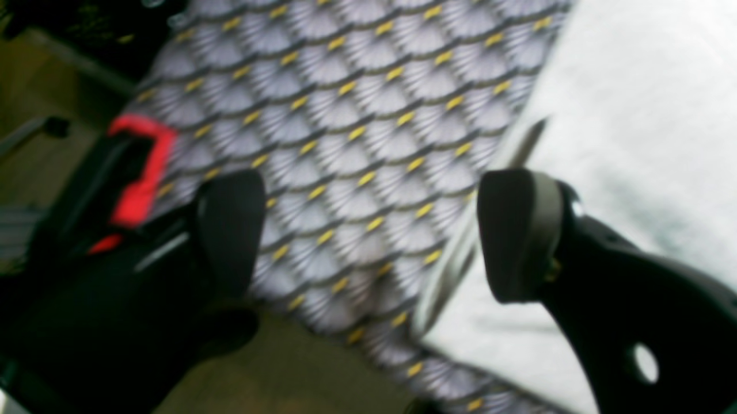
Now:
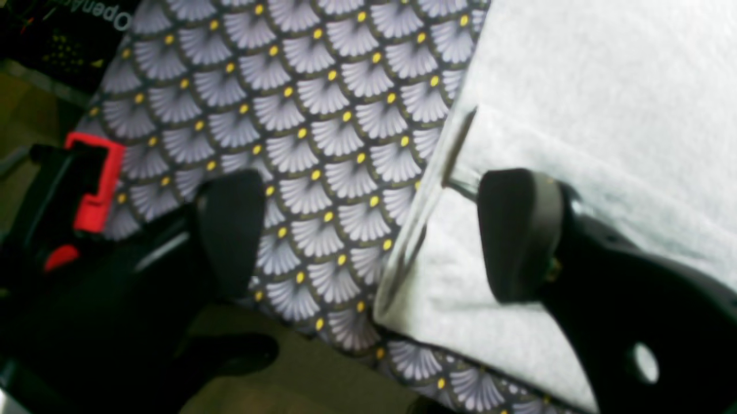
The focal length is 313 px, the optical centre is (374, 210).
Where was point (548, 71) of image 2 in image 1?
[626, 85]
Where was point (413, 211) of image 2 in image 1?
[463, 224]
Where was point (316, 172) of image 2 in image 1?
[367, 176]
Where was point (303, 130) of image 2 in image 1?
[358, 129]
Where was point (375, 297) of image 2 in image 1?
[415, 312]
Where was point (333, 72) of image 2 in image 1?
[396, 70]
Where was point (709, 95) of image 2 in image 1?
out of view
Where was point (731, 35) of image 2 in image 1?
out of view
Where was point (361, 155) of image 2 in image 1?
[417, 160]
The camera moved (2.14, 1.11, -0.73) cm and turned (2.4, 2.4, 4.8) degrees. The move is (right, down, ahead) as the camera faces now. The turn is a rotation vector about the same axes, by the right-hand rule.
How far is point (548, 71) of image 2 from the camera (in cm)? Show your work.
Match in image 1: (626, 85)
Lens distortion: small
Without the rotation = (626, 85) rotated by (-2.4, -2.4, -4.8) degrees = (591, 85)
Disparity in x = 591 - 548 = 43 px
Pixels from centre = 591 - 374 = 217 px
Depth = (focal length × move right - pixels from centre × move ahead) / disparity = (313 × 2.14 - 217 × (-0.73)) / 43 = (669.82 - (-158.41)) / 43 = 828.23 / 43 = 19.3 cm
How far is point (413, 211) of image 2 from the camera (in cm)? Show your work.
Match in image 1: (463, 224)
Lens distortion: small
Without the rotation = (463, 224) rotated by (-2.4, -2.4, -4.8) degrees = (451, 230)
Disparity in x = 451 - 413 = 38 px
Pixels from centre = 451 - 374 = 77 px
Depth = (focal length × move right - pixels from centre × move ahead) / disparity = (313 × 2.14 - 77 × (-0.73)) / 38 = (669.82 - (-56.21)) / 38 = 726.03 / 38 = 19.1 cm
